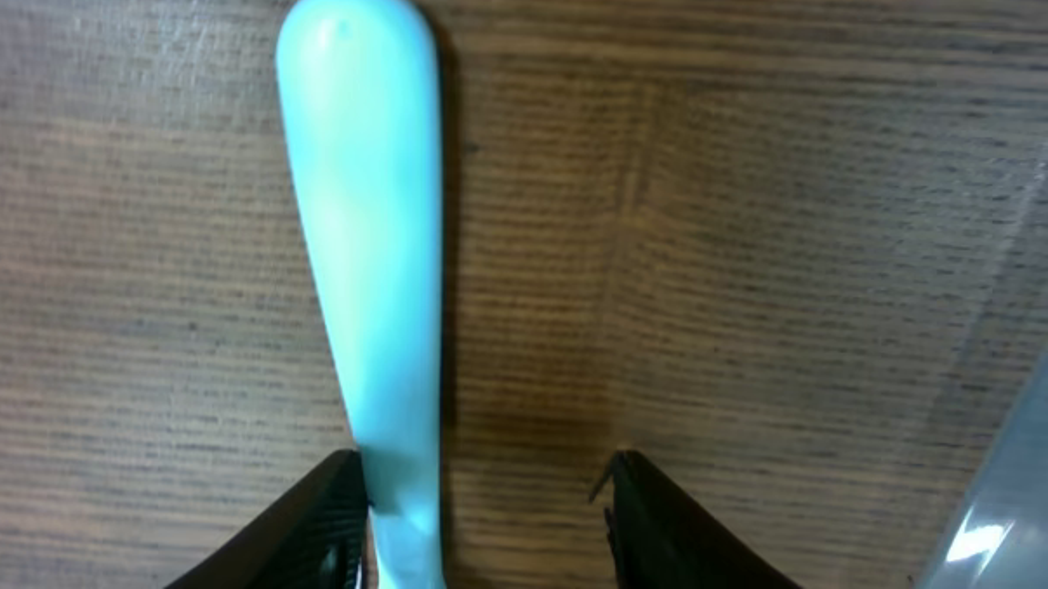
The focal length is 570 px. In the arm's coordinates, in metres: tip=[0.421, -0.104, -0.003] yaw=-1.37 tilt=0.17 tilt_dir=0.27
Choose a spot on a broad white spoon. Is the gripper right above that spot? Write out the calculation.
Broad white spoon: at (355, 49)
Where the gripper would land: (488, 450)
Gap right in the image ≈ -0.018 m
Gap up in the image ≈ 0.068 m
Image right, in the arm's axes = (cos(yaw), sin(yaw)) = (cos(-1.37), sin(-1.37)) = (0.199, -0.980)
Image up, in the arm's axes = (-sin(yaw), cos(yaw)) = (0.980, 0.199)
Move = gap right * image right + gap up * image up = -0.018 * (0.199, -0.980) + 0.068 * (0.980, 0.199) = (0.063, 0.031) m
New position = tip + move = (0.421, -0.104) + (0.063, 0.031) = (0.484, -0.073) m
Length of the move = sqrt(0.063^2 + 0.031^2) = 0.070 m
Lined up (within 0.02 m)? 0.070 >= 0.02, so no
